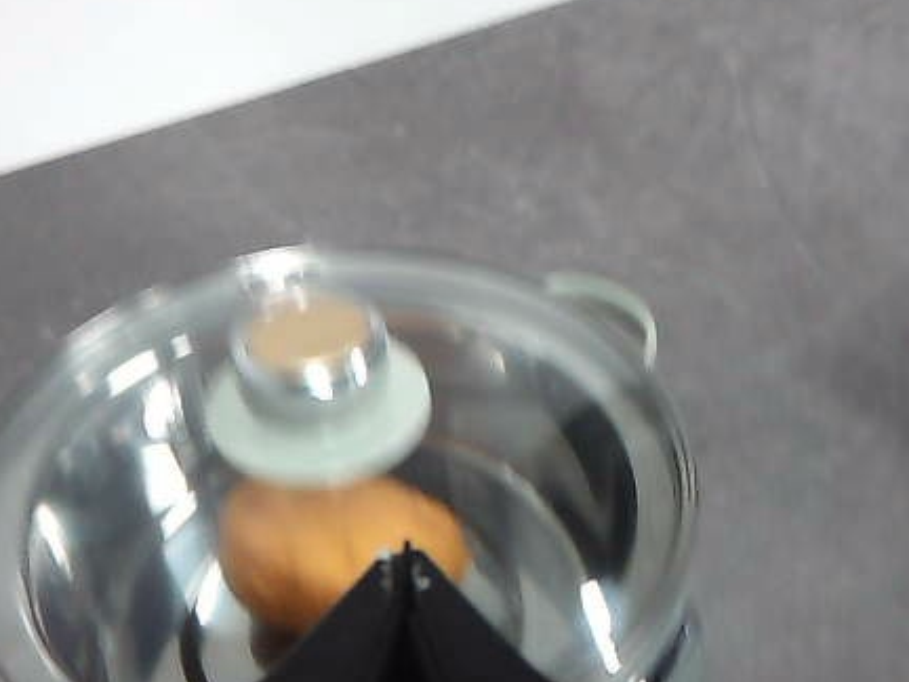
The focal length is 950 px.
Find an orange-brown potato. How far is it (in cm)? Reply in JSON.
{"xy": [341, 544], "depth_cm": 34.6}
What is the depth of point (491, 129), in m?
0.76
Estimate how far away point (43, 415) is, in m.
0.35
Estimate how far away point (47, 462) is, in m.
0.34
